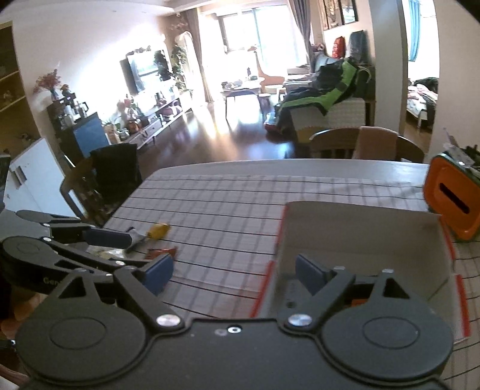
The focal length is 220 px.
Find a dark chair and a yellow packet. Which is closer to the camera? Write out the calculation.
Dark chair: pixel (102, 180), depth ~ 112.9 cm
Yellow packet: pixel (157, 231), depth ~ 48.9 cm
Compare the depths: 48.9 < 112.9
Closer to the camera: yellow packet
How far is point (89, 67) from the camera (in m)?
2.023
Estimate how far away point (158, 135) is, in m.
3.569
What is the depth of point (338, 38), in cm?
212.8
